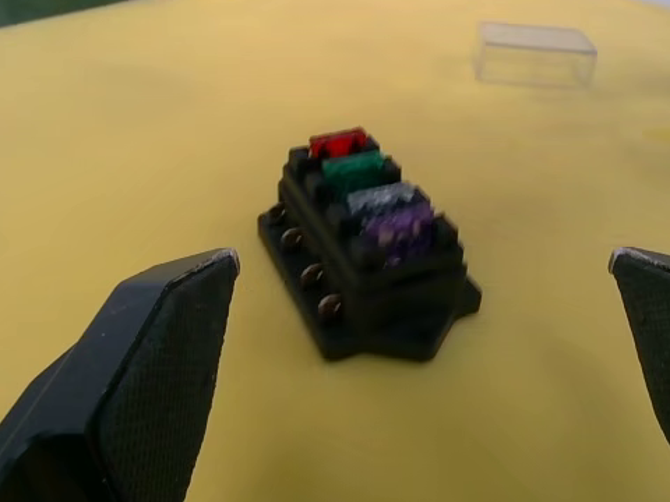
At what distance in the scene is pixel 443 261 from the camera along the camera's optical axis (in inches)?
5.82

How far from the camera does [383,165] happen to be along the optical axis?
172mm

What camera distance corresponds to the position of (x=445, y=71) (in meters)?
0.31

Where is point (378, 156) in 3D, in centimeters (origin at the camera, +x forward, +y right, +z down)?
(17.5, 1.4, -3.0)

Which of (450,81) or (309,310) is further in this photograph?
(450,81)

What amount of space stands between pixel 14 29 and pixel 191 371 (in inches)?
14.35

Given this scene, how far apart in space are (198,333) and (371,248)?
70 millimetres

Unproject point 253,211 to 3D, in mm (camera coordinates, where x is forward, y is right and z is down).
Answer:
(208, -31, -15)

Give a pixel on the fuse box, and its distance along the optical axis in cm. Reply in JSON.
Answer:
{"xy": [367, 250], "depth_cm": 14.5}

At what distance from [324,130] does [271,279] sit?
4.00 inches

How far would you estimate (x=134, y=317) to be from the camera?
71 mm

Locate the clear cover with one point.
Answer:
(538, 53)

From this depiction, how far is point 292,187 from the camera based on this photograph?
17.9 cm

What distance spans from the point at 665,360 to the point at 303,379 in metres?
0.09

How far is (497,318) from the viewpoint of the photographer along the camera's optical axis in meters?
0.17

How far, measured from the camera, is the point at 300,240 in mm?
177

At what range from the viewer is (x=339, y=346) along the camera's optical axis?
0.494 feet

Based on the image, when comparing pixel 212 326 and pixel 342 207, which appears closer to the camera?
pixel 212 326

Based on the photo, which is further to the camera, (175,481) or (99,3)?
(99,3)
